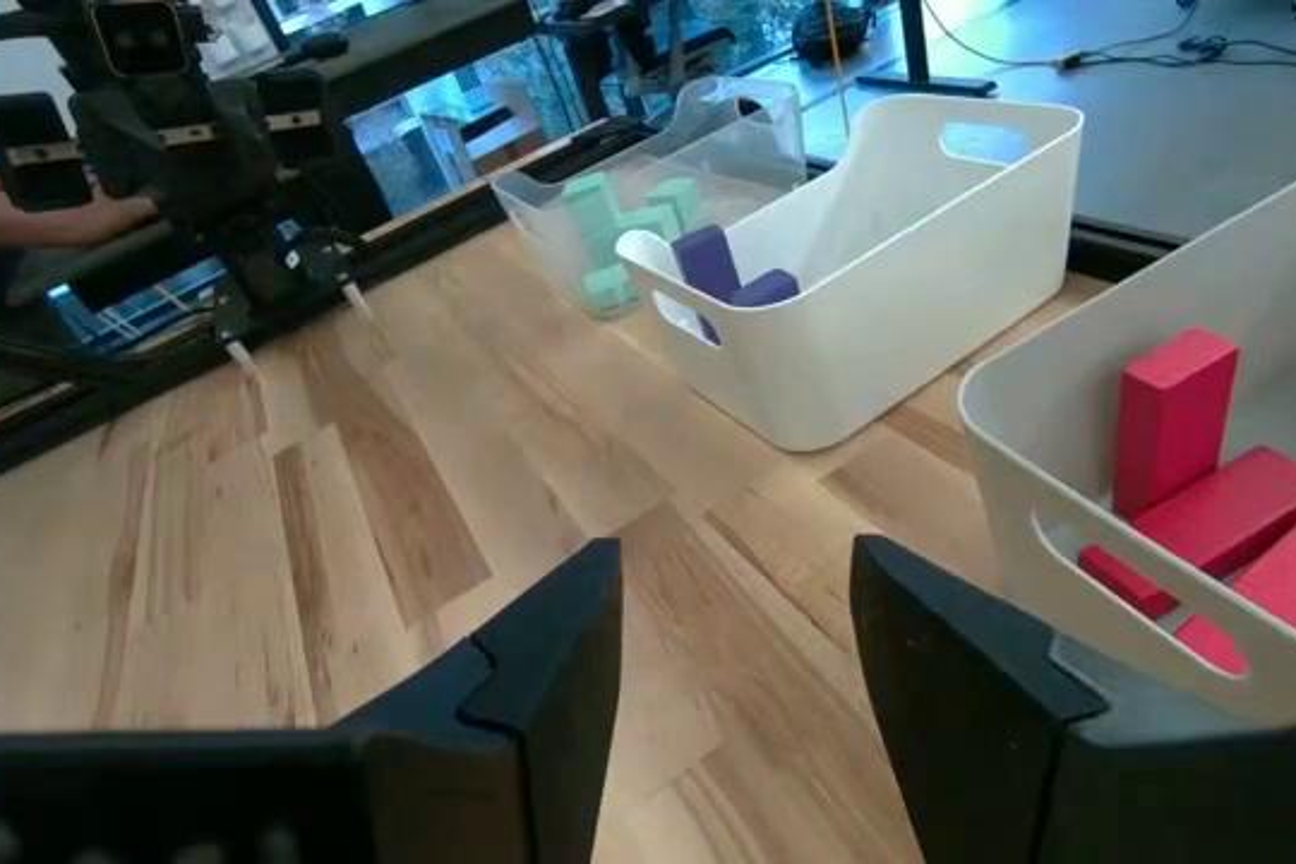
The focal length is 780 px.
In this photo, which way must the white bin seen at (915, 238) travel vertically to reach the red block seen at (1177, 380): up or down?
Down.
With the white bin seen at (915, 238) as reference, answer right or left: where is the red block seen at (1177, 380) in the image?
Right.
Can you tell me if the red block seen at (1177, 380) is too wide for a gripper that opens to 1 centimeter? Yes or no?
Yes.
